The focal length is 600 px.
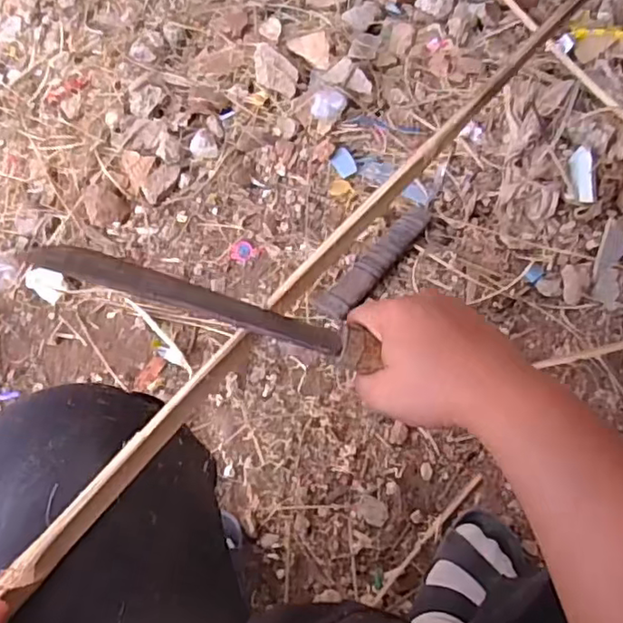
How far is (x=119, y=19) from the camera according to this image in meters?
1.21

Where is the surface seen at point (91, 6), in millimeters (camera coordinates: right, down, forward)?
(-458, -633, 1230)

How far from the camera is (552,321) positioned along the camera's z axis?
0.89 m

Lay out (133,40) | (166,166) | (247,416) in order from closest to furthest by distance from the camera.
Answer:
(247,416) → (166,166) → (133,40)

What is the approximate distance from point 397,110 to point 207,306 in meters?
0.77

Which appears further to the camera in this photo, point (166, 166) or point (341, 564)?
point (166, 166)

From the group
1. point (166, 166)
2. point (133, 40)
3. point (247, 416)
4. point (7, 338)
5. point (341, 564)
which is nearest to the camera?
point (341, 564)

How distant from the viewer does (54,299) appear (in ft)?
3.05

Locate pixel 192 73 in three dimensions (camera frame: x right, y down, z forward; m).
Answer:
(-0.224, -0.447, 1.119)

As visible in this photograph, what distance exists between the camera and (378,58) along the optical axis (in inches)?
43.24

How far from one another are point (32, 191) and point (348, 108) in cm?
57.2

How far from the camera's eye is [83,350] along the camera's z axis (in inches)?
34.99

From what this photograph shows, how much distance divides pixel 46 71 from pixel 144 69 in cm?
20.8

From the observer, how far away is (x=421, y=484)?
30.32 inches

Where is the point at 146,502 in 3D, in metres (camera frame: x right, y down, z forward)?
(-0.106, 0.122, 0.387)

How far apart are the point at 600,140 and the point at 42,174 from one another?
3.015 ft

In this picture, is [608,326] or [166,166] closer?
[608,326]

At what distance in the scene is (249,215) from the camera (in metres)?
1.00

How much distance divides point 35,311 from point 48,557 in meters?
0.66

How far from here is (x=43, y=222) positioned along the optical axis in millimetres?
997

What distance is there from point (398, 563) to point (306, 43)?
2.909 feet

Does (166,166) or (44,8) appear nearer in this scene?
(166,166)

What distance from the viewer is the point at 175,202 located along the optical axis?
1.00 metres
